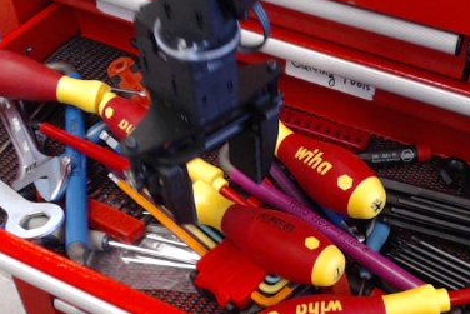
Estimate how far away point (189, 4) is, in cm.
32.8
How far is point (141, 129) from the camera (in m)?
0.374
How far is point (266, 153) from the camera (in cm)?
42.8
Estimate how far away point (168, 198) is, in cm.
38.8
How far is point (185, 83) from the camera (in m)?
0.358
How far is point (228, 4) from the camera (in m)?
0.336
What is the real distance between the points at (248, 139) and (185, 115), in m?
0.058
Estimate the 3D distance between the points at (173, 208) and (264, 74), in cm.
8.6
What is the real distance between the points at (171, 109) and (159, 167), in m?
0.031
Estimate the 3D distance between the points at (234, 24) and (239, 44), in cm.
1.1
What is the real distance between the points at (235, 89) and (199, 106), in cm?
2.3
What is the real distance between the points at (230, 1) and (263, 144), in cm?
10.1
